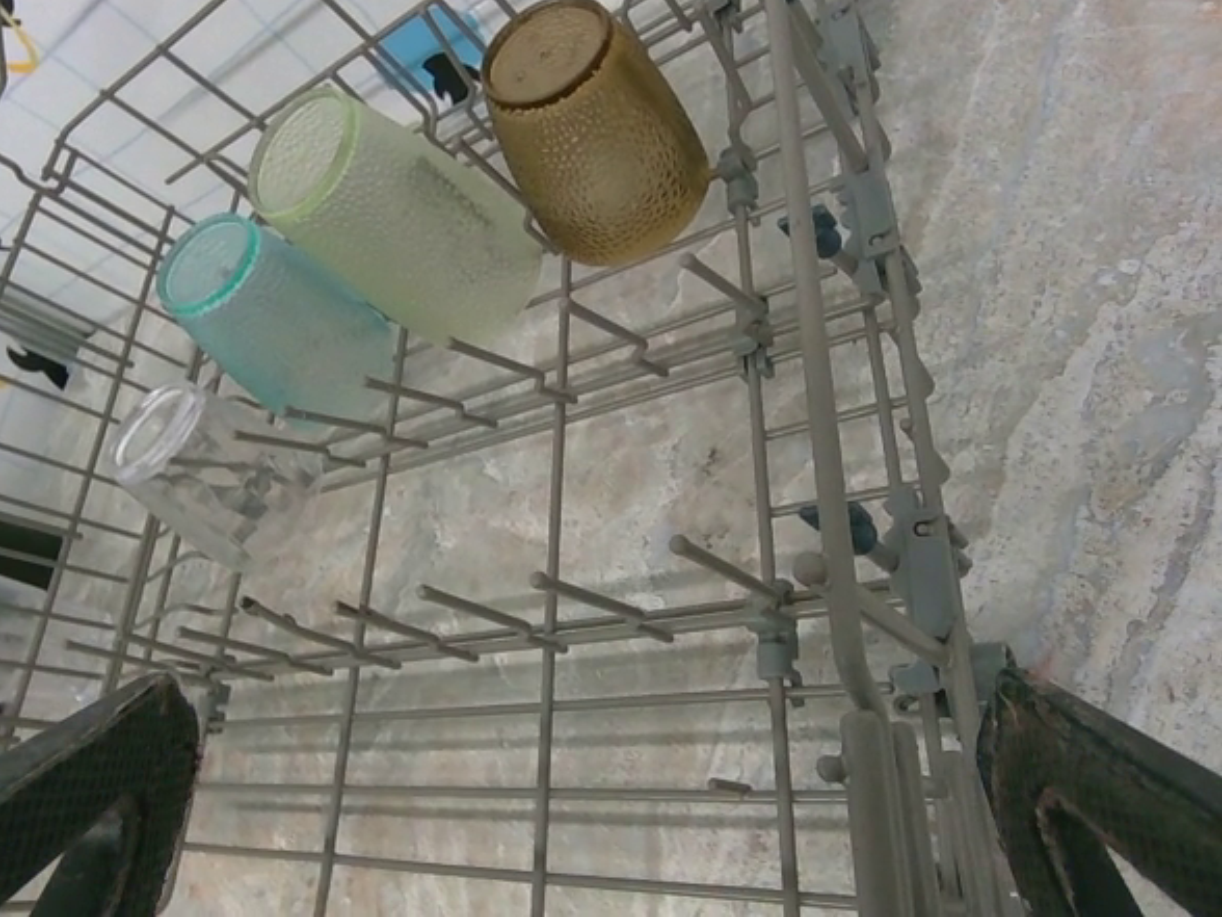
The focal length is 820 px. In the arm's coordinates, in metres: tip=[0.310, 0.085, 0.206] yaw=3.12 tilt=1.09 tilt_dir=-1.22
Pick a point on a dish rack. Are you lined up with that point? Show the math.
Dish rack: pixel (686, 697)
Spot straight below the gripper: (974, 813)
Offset right in the picture ≈ -0.076 m
Offset up in the picture ≈ 0.037 m
Picture right, in the arm's axes = (cos(yaw), sin(yaw)) = (cos(3.12), sin(3.12)) = (-1.000, 0.022)
Picture up, in the arm's axes = (-sin(yaw), cos(yaw)) = (-0.022, -1.000)
Move = offset right * picture right + offset up * picture up = -0.076 * (-1.000, 0.022) + 0.037 * (-0.022, -1.000) = (0.075, -0.039) m
Goal = tip + move = (0.310, 0.085) + (0.075, -0.039) = (0.385, 0.046) m
Length of the move = sqrt(0.075^2 + (-0.039)^2) = 0.085 m
Lined up (within 0.02 m)? 0.085 >= 0.02, so no
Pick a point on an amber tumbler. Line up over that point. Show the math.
Amber tumbler: pixel (593, 127)
Spot straight below the gripper: (974, 813)
Offset right in the picture ≈ -0.048 m
Offset up in the picture ≈ 0.207 m
Picture right, in the arm's axes = (cos(yaw), sin(yaw)) = (cos(3.12), sin(3.12)) = (-1.000, 0.022)
Picture up, in the arm's axes = (-sin(yaw), cos(yaw)) = (-0.022, -1.000)
Move = offset right * picture right + offset up * picture up = -0.048 * (-1.000, 0.022) + 0.207 * (-0.022, -1.000) = (0.043, -0.208) m
Goal = tip + move = (0.310, 0.085) + (0.043, -0.208) = (0.353, -0.123) m
Length of the move = sqrt(0.043^2 + (-0.208)^2) = 0.212 m
Already lined up (within 0.02 m)? 0.212 >= 0.02, so no
